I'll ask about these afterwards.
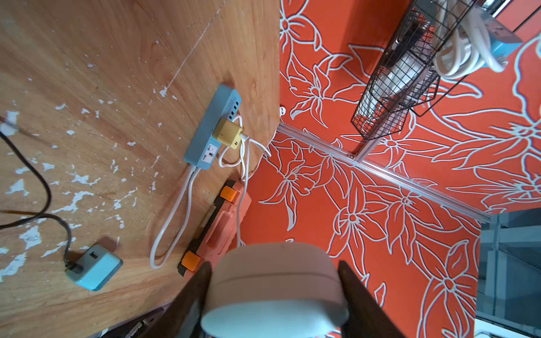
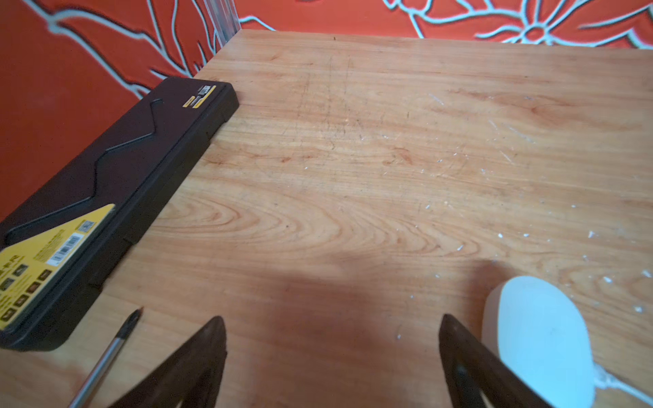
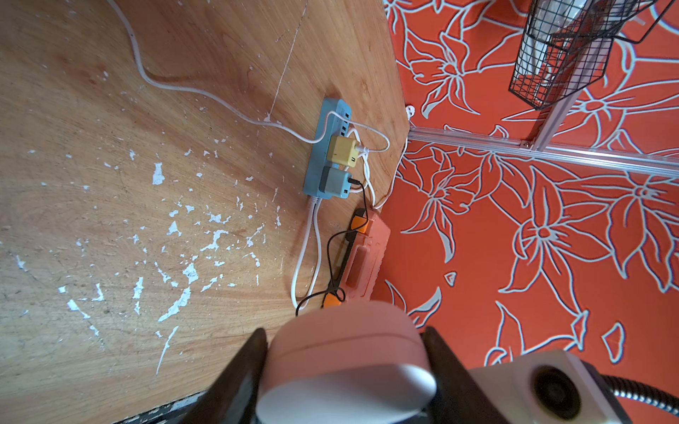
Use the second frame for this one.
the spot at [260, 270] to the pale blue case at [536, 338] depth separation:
4.7 centimetres
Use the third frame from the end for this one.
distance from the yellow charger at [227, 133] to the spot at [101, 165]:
18.2 centimetres
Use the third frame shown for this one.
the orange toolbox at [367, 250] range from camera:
60.5 centimetres
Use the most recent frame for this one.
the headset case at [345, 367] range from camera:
6.4 centimetres
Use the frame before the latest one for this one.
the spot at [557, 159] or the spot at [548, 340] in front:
the spot at [548, 340]
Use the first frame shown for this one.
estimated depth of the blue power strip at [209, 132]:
35.5 centimetres
